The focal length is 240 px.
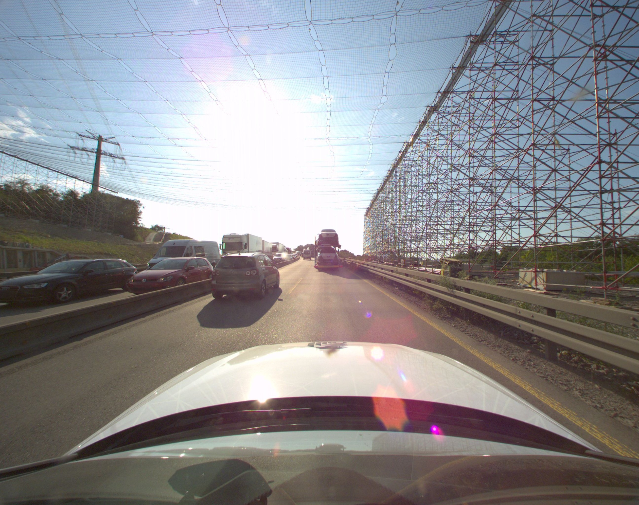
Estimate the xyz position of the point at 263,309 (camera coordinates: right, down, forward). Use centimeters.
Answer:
(-169, 160, 667)

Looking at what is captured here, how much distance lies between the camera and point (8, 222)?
6437 cm

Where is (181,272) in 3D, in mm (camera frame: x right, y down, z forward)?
(-5735, 859, 9600)

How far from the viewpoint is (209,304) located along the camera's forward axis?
7258 millimetres

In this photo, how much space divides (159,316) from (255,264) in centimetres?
283

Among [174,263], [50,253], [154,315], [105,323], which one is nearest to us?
[105,323]

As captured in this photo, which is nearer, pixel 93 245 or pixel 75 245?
pixel 75 245

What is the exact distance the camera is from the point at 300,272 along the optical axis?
747 inches

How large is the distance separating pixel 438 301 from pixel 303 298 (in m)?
4.18

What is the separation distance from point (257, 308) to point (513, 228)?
67.7 ft

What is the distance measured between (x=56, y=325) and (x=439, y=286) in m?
7.89

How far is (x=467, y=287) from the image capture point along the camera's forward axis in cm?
532

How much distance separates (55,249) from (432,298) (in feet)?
286

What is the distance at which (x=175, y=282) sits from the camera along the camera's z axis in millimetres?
9235

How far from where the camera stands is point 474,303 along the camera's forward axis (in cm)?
533

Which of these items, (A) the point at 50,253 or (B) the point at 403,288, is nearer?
(B) the point at 403,288

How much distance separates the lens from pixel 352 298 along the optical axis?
784 centimetres

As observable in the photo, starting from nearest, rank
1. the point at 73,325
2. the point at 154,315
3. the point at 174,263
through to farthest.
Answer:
the point at 73,325 < the point at 154,315 < the point at 174,263

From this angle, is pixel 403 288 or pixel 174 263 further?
pixel 174 263

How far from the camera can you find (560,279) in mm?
10570

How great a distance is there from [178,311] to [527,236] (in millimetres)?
13823

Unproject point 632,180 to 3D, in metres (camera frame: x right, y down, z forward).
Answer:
(9.82, -2.22, 7.60)

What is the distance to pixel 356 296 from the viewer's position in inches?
331
